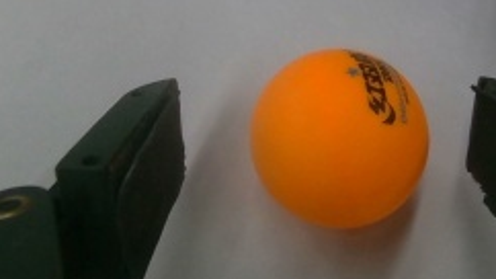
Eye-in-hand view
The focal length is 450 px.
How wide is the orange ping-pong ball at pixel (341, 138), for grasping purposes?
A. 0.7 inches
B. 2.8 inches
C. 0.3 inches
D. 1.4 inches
D.
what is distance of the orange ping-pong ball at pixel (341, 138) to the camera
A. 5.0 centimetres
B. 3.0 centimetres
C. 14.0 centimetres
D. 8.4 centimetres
D.
